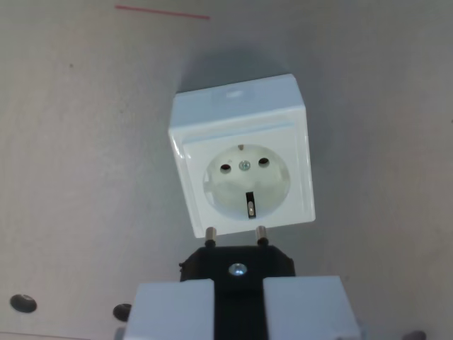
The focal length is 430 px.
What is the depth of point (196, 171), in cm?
19.1
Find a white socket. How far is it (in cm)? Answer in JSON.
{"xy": [239, 137], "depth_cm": 18.3}
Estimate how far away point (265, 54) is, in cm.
21.5
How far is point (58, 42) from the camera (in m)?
0.211
